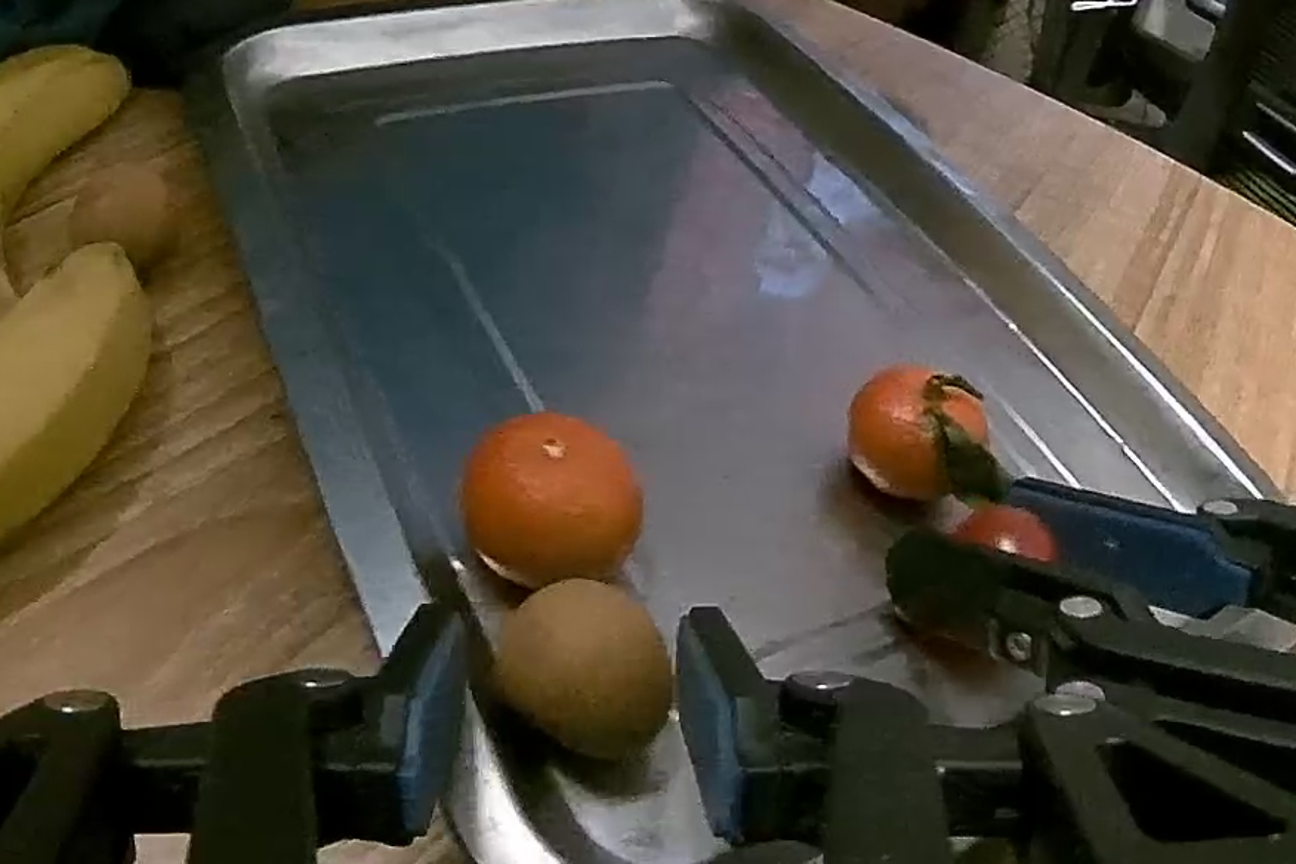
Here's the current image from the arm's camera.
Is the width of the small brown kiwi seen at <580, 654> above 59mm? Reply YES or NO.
NO.
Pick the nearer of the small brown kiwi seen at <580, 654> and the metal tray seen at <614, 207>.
The small brown kiwi.
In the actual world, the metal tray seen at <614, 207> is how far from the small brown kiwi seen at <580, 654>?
163mm.
